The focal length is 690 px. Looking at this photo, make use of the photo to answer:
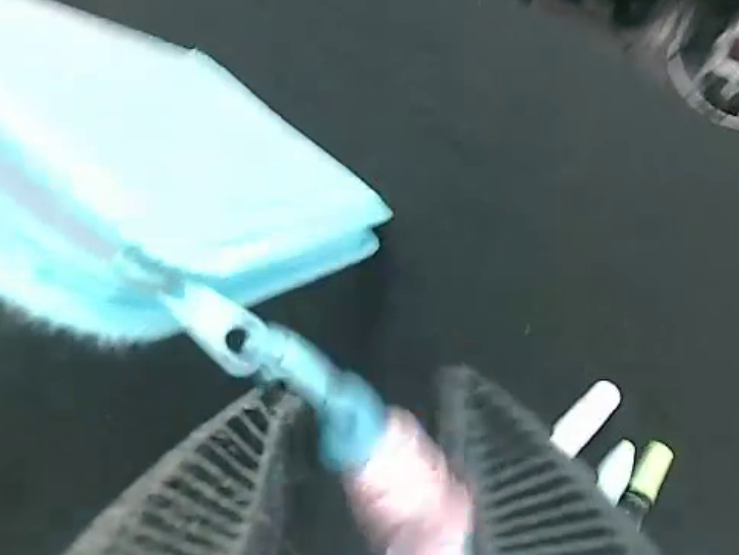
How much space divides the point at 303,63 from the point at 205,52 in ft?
0.156

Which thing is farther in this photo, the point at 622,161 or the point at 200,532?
the point at 622,161

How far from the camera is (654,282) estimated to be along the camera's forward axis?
32.5 centimetres

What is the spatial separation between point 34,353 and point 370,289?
0.429 feet

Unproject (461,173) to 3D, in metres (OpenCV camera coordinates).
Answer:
(0.045, -0.051, 0.336)

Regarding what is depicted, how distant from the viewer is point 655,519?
271 mm

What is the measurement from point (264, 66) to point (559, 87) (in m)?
0.159

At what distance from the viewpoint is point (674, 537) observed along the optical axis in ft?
0.882

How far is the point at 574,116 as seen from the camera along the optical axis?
0.367 meters

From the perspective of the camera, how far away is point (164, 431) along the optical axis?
0.255 m

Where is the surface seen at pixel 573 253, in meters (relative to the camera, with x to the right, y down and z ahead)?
(0.097, -0.012, 0.325)

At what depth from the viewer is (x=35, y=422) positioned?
0.819 feet

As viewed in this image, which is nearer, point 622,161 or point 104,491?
point 104,491

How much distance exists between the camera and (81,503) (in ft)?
0.788

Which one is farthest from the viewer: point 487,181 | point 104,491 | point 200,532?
point 487,181

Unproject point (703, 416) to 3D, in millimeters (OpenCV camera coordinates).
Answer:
(147, 61, 296)

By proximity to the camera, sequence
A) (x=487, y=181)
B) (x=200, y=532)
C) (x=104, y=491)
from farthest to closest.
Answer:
(x=487, y=181), (x=104, y=491), (x=200, y=532)

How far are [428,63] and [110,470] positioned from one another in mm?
250

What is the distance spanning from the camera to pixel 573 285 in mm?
316

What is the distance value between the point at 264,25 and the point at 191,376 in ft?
0.632

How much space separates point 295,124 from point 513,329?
0.142 m

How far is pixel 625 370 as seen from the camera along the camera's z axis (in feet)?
0.984
